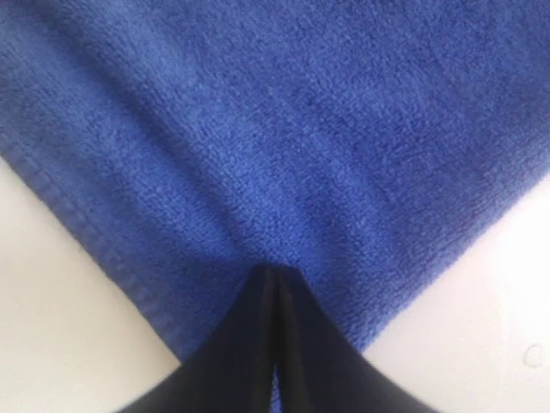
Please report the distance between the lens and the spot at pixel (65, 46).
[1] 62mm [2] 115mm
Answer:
[2]
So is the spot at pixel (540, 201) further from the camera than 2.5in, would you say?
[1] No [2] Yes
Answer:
[2]
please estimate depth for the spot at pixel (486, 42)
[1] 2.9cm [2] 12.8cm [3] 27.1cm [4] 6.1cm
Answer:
[2]
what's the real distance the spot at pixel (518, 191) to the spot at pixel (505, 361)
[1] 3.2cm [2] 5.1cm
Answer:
[2]
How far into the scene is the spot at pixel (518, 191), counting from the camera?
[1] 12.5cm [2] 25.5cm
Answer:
[1]
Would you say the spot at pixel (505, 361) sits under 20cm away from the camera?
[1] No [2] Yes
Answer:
[2]
